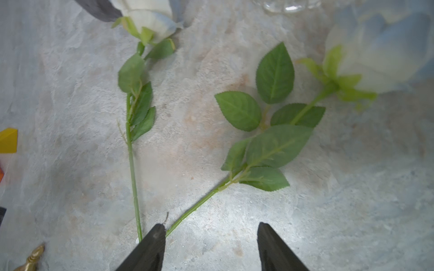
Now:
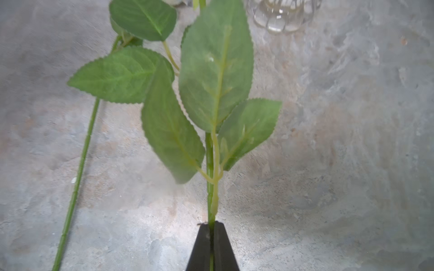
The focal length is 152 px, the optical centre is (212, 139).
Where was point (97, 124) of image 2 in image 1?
[140, 183]
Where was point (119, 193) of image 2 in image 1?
[182, 244]
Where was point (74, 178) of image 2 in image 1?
[139, 239]
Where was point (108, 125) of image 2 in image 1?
[151, 182]
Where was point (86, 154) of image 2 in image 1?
[141, 215]
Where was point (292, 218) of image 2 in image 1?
[381, 233]
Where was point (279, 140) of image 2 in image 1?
[337, 145]
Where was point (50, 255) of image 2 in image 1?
out of view
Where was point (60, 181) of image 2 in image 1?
[128, 244]
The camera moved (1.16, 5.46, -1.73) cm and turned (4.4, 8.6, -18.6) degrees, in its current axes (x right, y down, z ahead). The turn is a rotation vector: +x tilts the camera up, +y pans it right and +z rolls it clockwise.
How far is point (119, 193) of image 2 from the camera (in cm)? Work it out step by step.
Match in image 1: (182, 244)
Lens distortion: small, but non-square pixels can throw off triangulation
Depth ≈ 19.7 cm
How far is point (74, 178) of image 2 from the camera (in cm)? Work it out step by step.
Match in image 1: (139, 239)
Lens distortion: small, but non-square pixels can throw off triangulation
Depth ≈ 20.6 cm
